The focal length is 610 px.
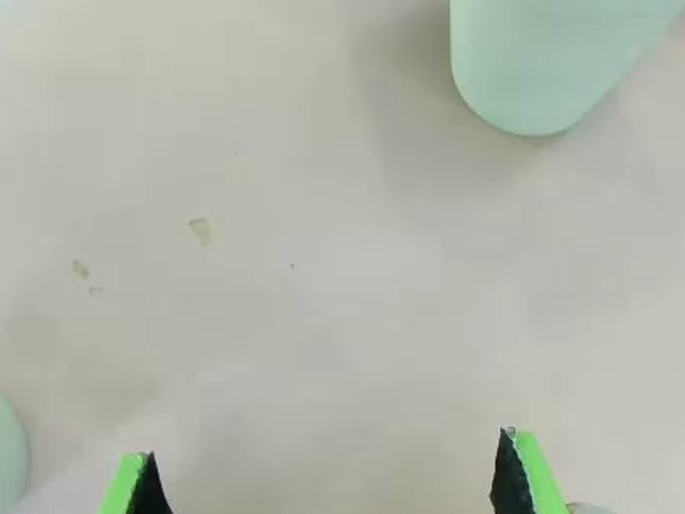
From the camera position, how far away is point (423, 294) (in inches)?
9.67

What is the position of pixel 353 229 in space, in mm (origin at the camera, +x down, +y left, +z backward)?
(-11, -5, -252)

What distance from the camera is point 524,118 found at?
0.752 ft

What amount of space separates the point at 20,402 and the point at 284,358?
13.1 centimetres

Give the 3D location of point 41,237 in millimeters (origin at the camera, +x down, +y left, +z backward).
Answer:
(-10, 143, -264)

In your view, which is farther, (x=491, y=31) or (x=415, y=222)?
(x=415, y=222)

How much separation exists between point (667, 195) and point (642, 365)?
74 mm

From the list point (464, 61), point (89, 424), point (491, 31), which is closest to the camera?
point (491, 31)

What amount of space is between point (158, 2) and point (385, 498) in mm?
255

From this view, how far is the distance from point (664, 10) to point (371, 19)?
156 millimetres

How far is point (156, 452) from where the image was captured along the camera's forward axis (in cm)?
24.5

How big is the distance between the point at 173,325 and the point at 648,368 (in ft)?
0.670

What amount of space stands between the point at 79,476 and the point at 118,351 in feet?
0.203

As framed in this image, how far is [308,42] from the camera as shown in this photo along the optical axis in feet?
0.873

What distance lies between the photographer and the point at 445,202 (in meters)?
0.250

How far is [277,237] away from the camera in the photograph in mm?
254

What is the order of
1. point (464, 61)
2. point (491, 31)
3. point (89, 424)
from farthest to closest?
point (89, 424), point (464, 61), point (491, 31)

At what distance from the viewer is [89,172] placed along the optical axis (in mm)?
267

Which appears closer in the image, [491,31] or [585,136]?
[491,31]

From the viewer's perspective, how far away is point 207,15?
27.3 centimetres

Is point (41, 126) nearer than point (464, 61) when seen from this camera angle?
No

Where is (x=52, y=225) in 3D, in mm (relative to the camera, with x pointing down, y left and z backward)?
(-15, 136, -265)

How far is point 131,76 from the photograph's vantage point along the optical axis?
27.2cm
